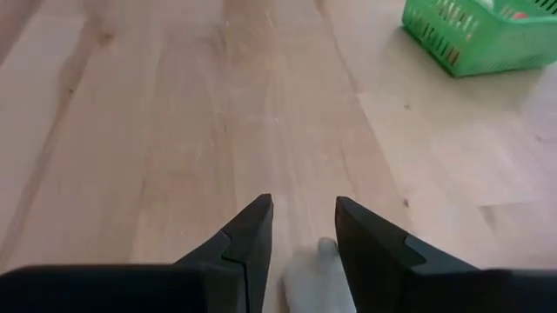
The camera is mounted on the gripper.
Q1. Need depth of the bulb @ (318, 277) from the camera. I need it in centimeters. Digits only.
A1. 12.8

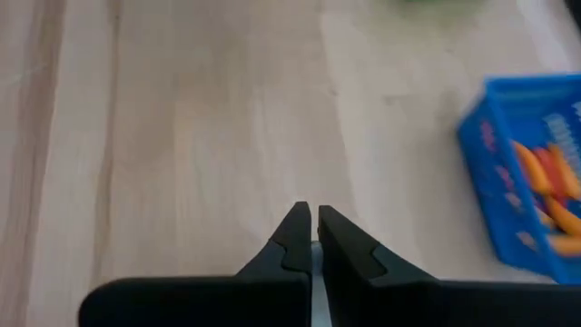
Q2. Need depth of point (309, 176) from the camera. I need it in centimeters. Digits only.
A2. 24.3

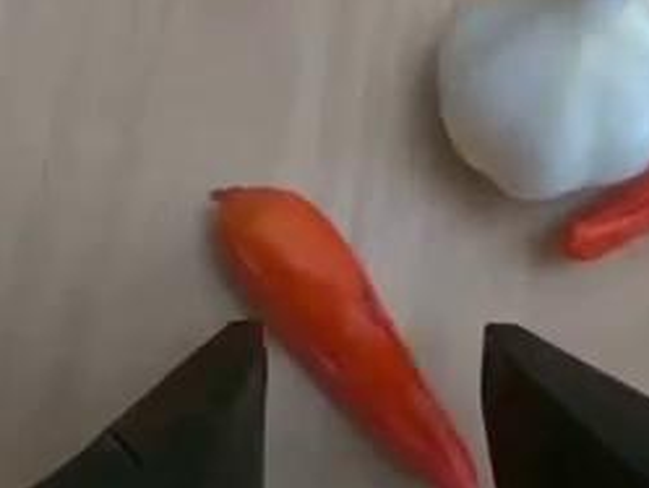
Q3. Need depth of the garlic @ (569, 84) from the camera. I need it in centimeters. Digits only.
A3. 11.3

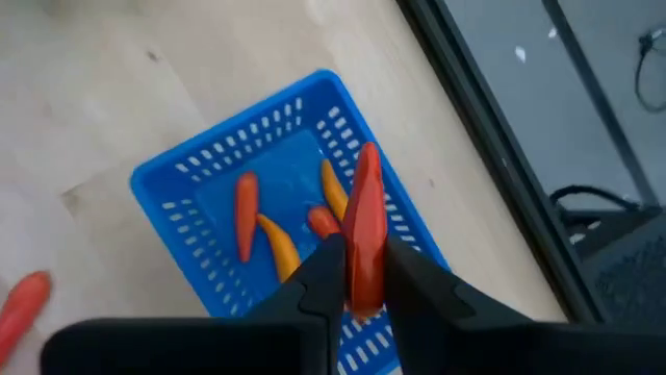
Q4. Need depth of point (535, 254) from the camera. I need it in centimeters. Digits only.
A4. 25.6

